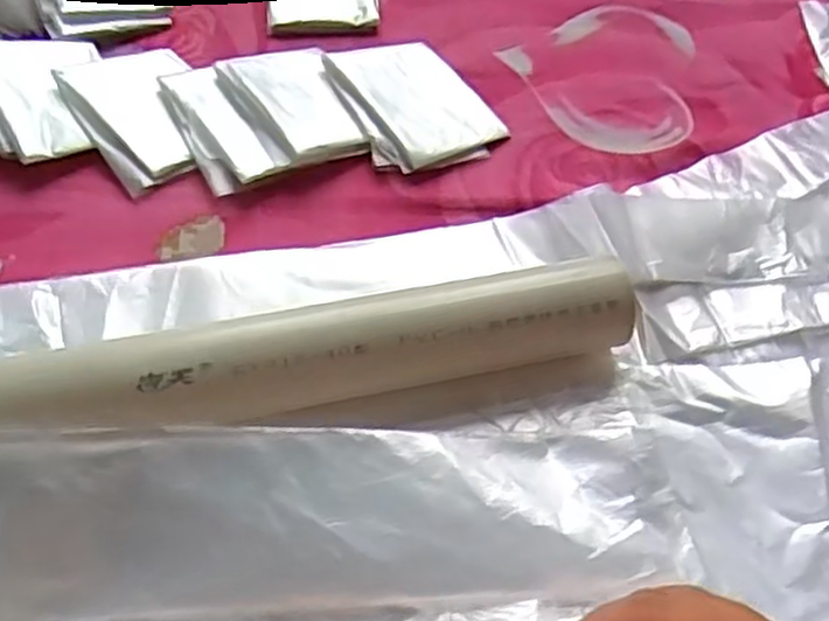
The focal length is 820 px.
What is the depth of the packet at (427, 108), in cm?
44.9
